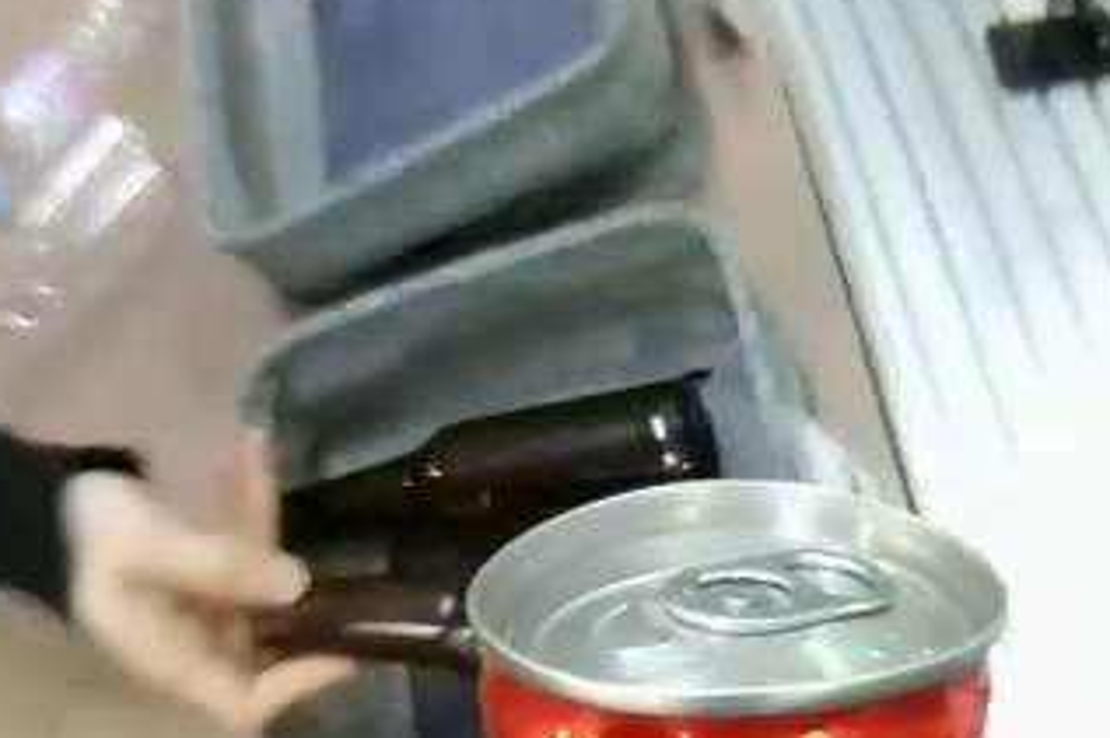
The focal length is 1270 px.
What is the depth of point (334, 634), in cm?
44.0
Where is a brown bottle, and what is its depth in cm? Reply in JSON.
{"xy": [509, 466], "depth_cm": 51.0}
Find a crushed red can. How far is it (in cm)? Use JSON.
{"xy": [733, 673], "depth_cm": 11.5}
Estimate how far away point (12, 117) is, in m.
0.666
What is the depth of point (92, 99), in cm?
71.5
